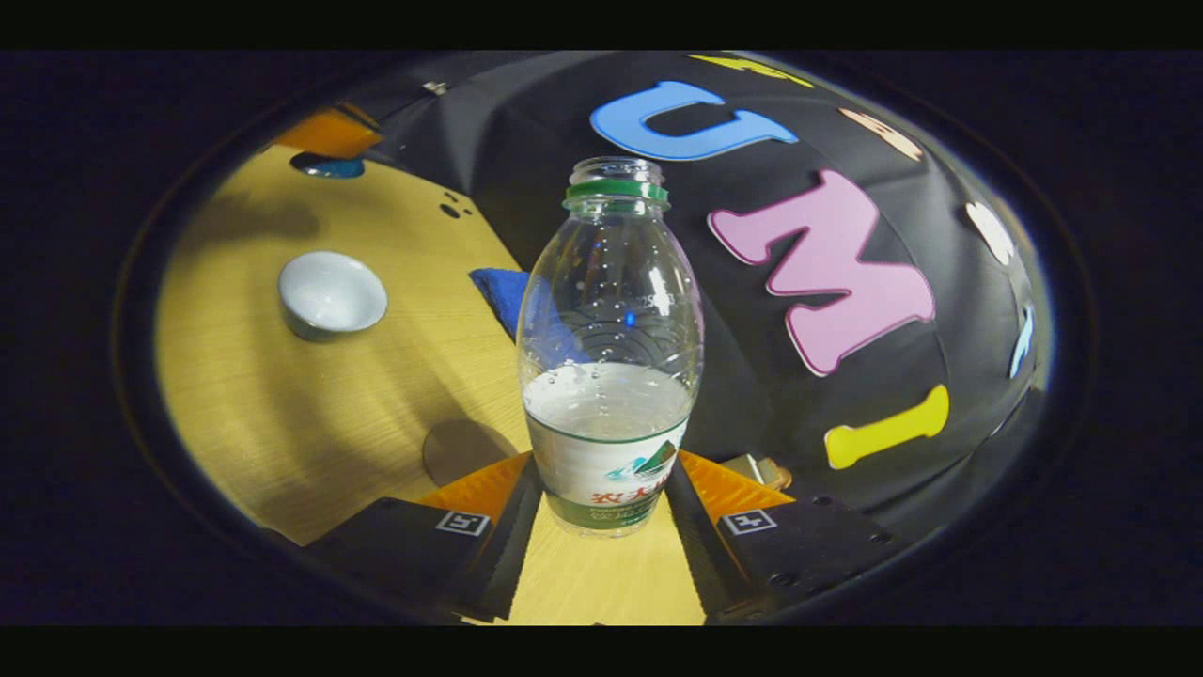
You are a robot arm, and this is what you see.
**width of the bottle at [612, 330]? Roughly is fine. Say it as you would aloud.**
six centimetres

